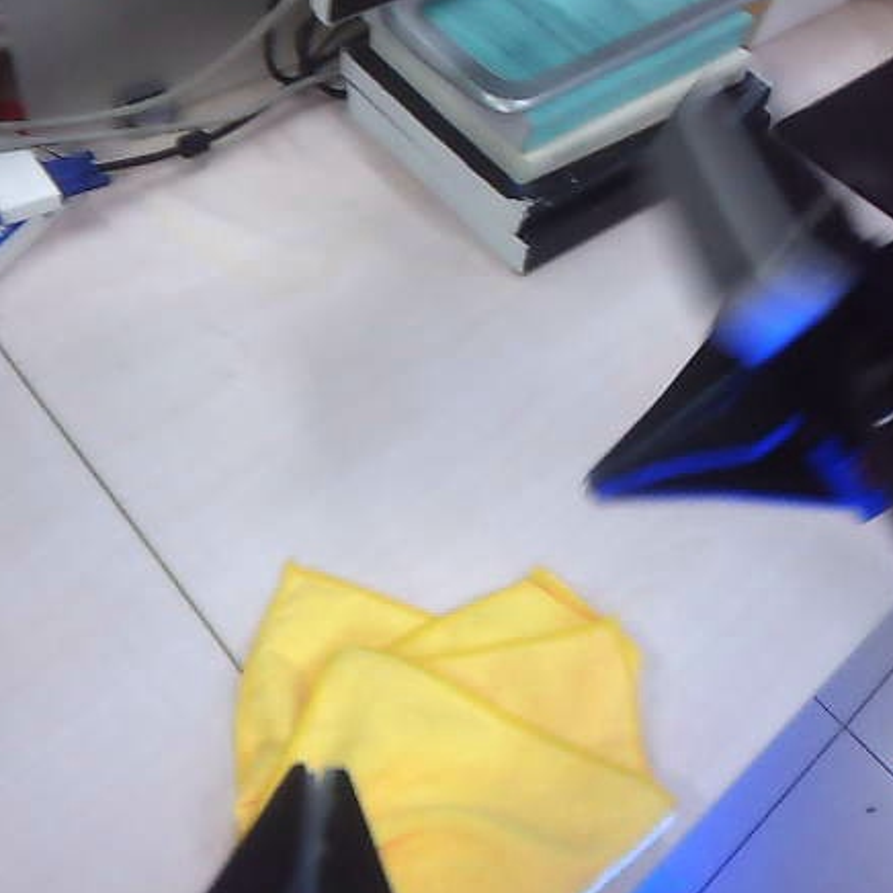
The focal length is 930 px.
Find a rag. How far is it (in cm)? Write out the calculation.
Location: (441, 748)
Endpoints: (234, 729), (643, 736)
Size in the image = sqrt((643 - 234)**2 + (736 - 729)**2) = 409 px
True size ~ 21.0 cm
Distance from the camera = focal length * true size / size in the image = 930 * 21.0 / 409 = 47.8 cm
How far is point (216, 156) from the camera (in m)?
0.699
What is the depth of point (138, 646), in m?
0.480
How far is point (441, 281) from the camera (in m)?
0.657
